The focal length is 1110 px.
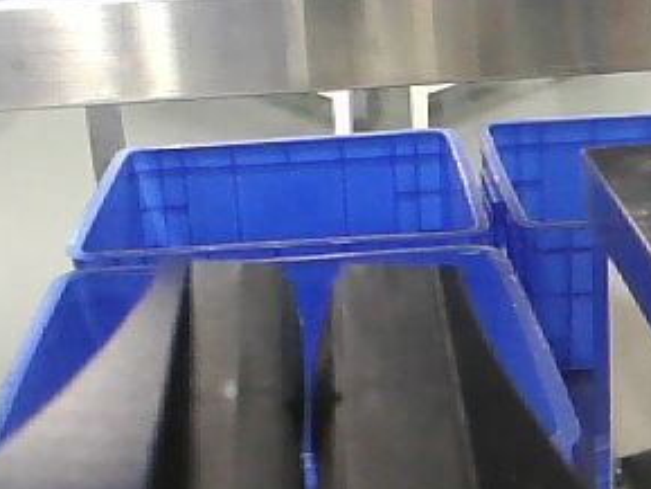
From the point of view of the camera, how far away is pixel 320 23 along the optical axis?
0.580m

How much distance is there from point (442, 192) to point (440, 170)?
0.029 meters

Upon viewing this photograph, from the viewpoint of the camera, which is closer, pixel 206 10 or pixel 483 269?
pixel 206 10

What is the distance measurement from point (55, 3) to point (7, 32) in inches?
1.20

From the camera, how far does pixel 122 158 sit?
52.09 inches

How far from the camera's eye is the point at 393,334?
0.339ft

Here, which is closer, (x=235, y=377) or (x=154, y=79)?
(x=235, y=377)

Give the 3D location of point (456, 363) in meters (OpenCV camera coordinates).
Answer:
(0.011, 0.010, 0.099)

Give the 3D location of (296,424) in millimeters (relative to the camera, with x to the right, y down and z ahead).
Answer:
(-3, 16, 100)

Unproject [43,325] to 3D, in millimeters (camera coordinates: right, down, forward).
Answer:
(-239, 69, 957)

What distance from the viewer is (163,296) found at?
110mm

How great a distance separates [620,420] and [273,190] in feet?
2.619

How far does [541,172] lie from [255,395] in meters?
1.347

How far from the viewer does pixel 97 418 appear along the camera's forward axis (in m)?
0.089

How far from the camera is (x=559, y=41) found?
586 millimetres

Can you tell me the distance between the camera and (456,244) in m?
1.142

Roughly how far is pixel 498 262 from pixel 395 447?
3.216 feet

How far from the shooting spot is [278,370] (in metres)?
0.104

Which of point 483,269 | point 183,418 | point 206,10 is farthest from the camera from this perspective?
point 483,269

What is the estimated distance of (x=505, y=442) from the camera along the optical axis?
0.090m

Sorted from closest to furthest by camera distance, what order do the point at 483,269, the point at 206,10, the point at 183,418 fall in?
the point at 183,418
the point at 206,10
the point at 483,269
